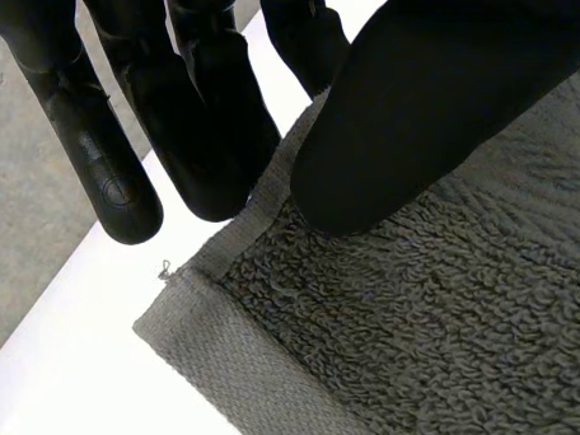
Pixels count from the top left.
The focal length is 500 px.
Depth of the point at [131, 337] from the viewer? 30.4 centimetres.
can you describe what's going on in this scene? a black robotic hand is reaching over the corner of a dark grey, looped-fabric towel lying on a bright white surface. one of its digits overlaps the towel near the hemmed edge, and a small loose thread sticks out by the corner. a grey-beige floor shows at the left.
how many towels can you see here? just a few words just one towel
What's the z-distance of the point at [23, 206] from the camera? 49.4 centimetres.
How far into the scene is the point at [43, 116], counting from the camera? 48.2 centimetres.
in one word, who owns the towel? unknown
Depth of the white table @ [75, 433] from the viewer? 28.7 centimetres.
